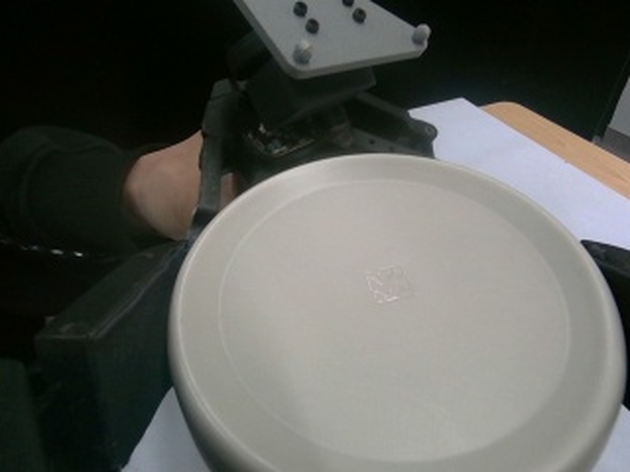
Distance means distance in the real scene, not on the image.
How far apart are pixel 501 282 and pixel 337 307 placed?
3.1cm

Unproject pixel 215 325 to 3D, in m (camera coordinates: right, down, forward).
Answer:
(-0.017, 0.015, 0.073)

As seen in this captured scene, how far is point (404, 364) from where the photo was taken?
6.8cm

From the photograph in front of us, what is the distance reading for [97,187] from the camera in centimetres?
25.6

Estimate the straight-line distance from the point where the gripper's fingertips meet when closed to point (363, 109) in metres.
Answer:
0.109

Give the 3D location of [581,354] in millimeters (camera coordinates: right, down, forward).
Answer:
(43, 19, 66)

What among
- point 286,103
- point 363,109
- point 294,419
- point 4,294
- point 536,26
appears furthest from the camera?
point 536,26

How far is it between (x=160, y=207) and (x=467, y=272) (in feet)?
0.653

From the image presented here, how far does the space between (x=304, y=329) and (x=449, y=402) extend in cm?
2.6

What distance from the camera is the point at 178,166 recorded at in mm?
233

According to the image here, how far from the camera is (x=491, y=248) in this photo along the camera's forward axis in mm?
82

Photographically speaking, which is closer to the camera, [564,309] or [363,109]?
[564,309]

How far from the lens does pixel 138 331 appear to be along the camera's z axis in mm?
72

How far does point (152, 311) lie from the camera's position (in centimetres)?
7.7

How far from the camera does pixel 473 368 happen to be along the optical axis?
0.067 m

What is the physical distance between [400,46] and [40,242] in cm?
24.7

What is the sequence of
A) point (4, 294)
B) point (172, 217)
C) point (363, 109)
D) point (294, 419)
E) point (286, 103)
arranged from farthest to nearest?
point (4, 294) > point (172, 217) > point (363, 109) > point (286, 103) > point (294, 419)

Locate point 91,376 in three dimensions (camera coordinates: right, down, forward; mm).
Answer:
(-32, 20, 62)

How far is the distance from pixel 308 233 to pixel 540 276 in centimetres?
4.5

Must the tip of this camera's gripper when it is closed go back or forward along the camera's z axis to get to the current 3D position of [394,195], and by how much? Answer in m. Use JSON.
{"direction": "back", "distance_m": 0.020}

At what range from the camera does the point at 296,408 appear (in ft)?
0.210

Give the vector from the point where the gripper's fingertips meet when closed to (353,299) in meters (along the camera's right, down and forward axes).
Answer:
(-0.009, 0.003, -0.035)

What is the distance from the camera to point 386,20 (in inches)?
5.95

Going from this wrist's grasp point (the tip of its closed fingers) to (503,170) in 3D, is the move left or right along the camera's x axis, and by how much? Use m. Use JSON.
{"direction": "right", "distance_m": 0.198}

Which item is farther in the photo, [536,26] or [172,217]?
[536,26]

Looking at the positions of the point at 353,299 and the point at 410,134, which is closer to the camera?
the point at 353,299
